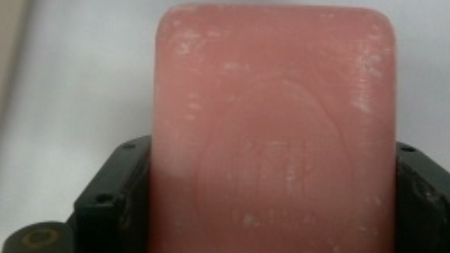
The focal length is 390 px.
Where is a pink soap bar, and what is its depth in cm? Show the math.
Position in the image: (273, 170)
Edge pixels: (150, 181), (392, 187)
Apparent size = √((392 - 150)² + (187 - 181)²) = 242 px
Physical size ≈ 5.0 cm
Distance = focal length · physical size / apparent size = 390 · 5.0 / 242 = 8.1 cm
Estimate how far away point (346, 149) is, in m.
0.080
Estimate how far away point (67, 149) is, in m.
0.145
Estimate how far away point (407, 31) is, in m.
0.146
